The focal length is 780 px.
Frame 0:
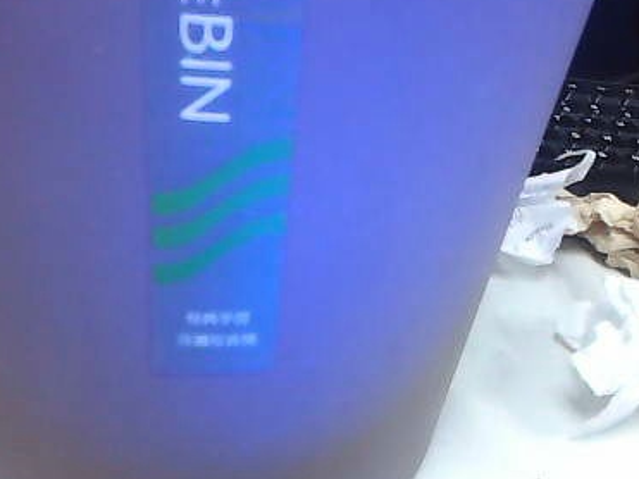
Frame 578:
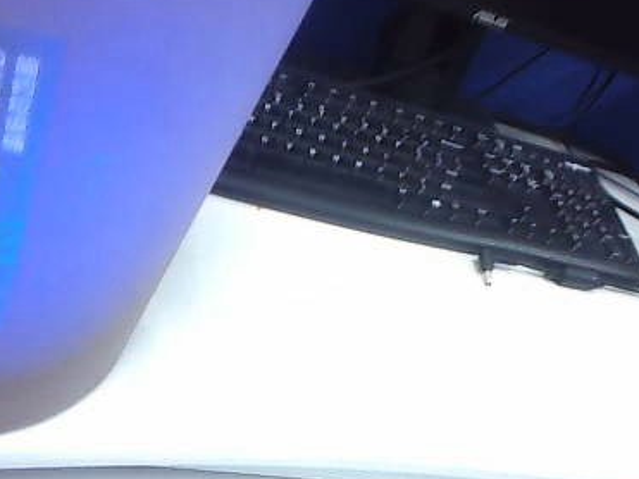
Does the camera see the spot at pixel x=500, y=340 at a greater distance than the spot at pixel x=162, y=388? Yes
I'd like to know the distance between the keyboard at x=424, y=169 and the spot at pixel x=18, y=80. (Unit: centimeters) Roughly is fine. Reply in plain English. My estimate is 42 centimetres.
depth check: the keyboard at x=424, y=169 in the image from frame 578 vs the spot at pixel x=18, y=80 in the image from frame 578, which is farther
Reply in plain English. The keyboard at x=424, y=169 in the image from frame 578 is the farther one.
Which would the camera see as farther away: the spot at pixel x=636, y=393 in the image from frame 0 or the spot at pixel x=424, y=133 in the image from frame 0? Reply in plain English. I think the spot at pixel x=636, y=393 in the image from frame 0.
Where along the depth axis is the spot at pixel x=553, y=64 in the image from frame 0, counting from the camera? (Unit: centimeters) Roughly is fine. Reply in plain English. Maybe 16 centimetres.
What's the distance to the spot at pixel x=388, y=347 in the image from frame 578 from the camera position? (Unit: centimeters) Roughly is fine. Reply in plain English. It's 46 centimetres away.
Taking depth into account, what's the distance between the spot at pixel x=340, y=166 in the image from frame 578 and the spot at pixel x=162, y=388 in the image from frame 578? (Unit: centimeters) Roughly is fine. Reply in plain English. About 23 centimetres apart.
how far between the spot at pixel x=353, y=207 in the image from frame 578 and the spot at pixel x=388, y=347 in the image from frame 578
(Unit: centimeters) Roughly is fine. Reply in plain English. I'd say 11 centimetres.
